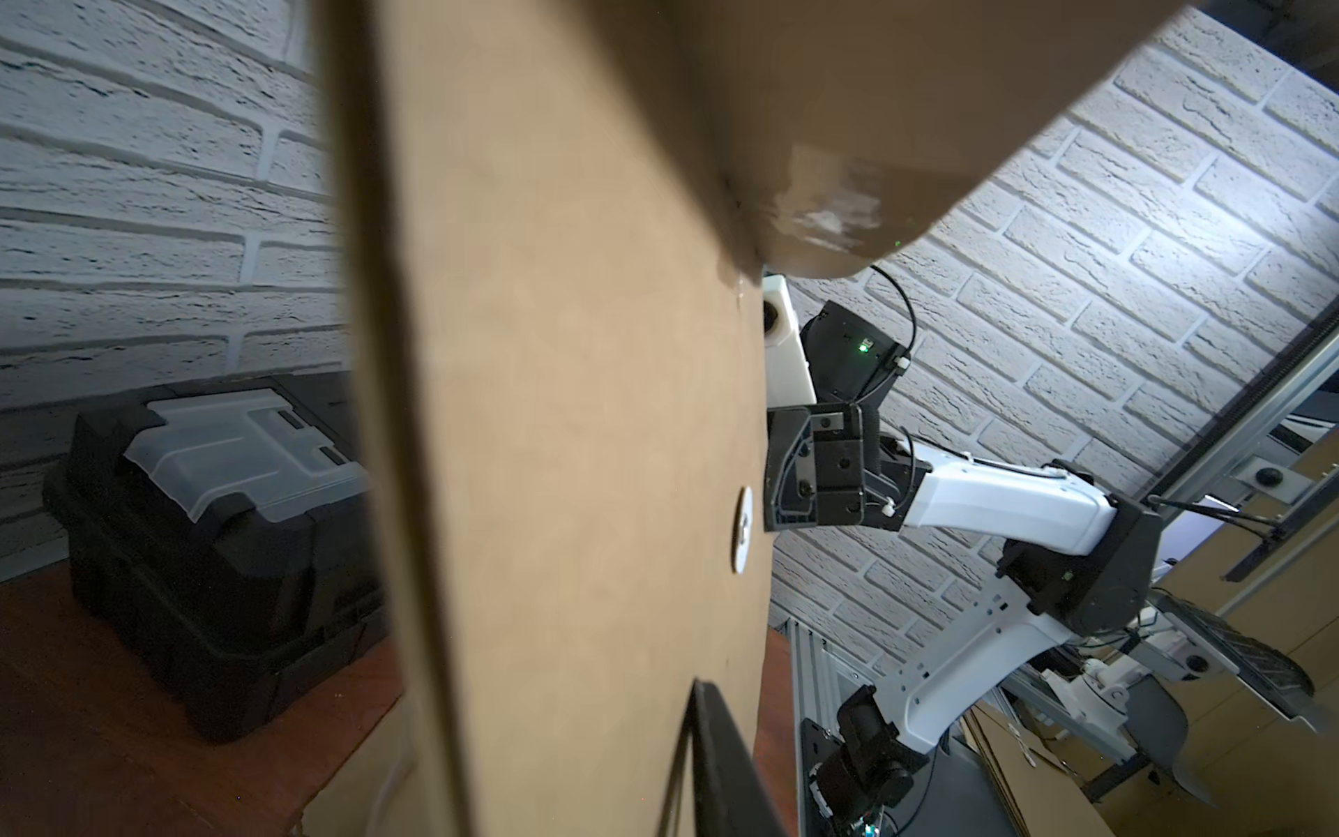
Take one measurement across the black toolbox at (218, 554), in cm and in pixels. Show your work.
Actual span ~ 23.7 cm
Edge pixels: (183, 385), (255, 726)
Span in the image = sqrt((255 - 183)**2 + (726 - 385)**2) = 349 px
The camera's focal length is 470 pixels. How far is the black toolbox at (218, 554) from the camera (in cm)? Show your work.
Depth = focal length * actual span / span in the image = 470 * 23.7 / 349 = 31.9 cm
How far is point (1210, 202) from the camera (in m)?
0.578
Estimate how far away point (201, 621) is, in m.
0.293
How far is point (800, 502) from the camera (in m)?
0.300
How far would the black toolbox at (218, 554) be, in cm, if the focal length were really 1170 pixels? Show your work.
Depth = focal length * actual span / span in the image = 1170 * 23.7 / 349 = 79.5 cm
